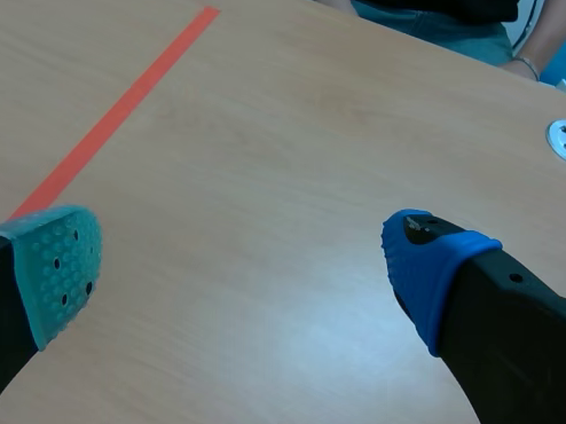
What's the z-distance of point x=18, y=53 from the camera?
464 mm
what is distance of point x=432, y=54 to the camera
581 mm
What's the distance to point x=57, y=186 from the camera position?
383 mm
In this image, which is closer: point x=354, y=271 or point x=539, y=32?
point x=354, y=271
For this image, determine the depth of point x=34, y=157.
396 mm
Tell me the distance from the viewpoint to point x=191, y=136.
438 mm
